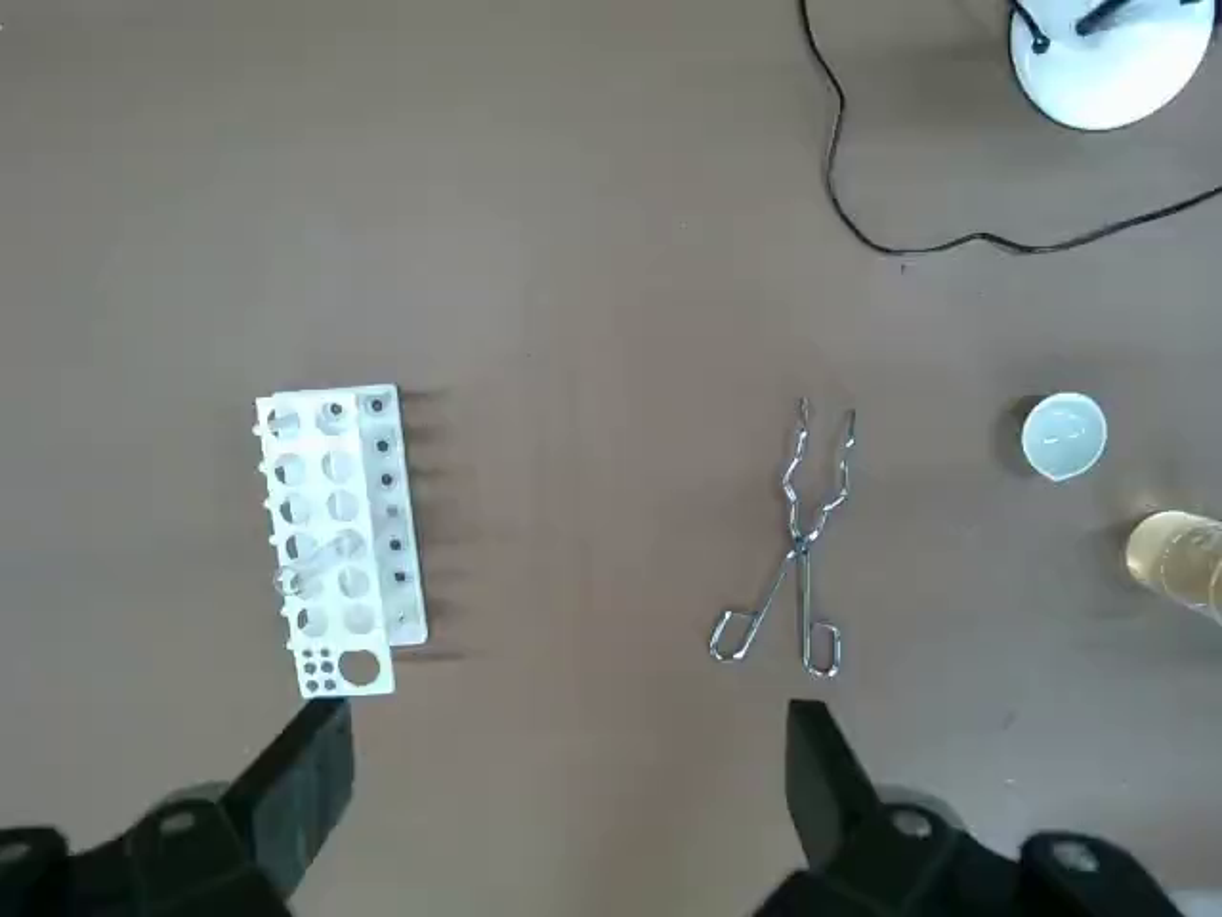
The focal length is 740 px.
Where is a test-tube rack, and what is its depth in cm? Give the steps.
Location: (337, 543)
Edge pixels: (325, 390), (362, 694)
Span in the image = sqrt((362 - 325)^2 + (694 - 390)^2) = 306 px
True span: about 22.2 cm
Depth = focal length * true span / span in the image = 740 * 22.2 / 306 = 53.7 cm
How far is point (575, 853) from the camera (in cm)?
67.0
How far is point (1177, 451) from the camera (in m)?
0.596
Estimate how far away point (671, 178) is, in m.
0.566
